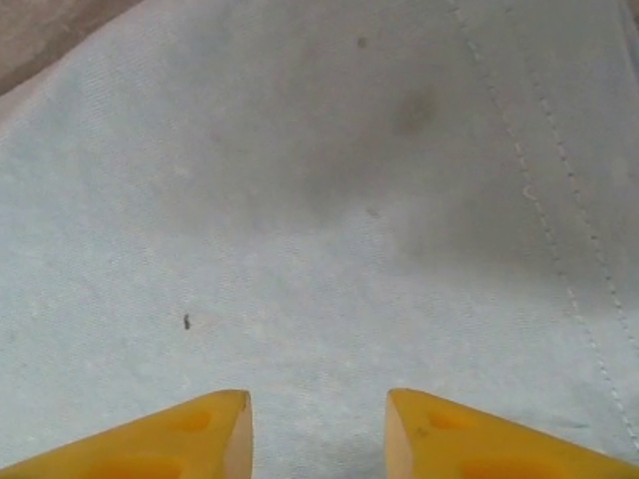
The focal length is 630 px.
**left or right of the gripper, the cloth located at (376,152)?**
Right, judging by the image.

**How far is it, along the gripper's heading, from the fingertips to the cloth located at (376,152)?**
3.6 cm.

